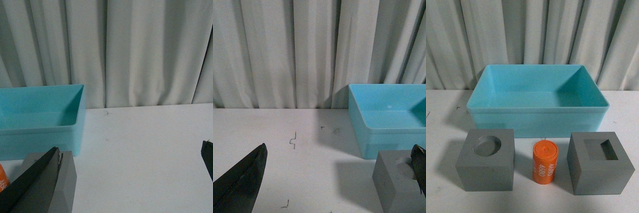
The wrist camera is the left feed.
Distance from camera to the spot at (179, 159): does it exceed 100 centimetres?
No
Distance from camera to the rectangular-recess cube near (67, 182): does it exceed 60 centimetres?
No
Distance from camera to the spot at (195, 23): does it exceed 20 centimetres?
Yes
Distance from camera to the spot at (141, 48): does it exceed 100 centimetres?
No
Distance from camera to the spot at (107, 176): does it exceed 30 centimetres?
Yes
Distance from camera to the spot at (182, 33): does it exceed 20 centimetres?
Yes
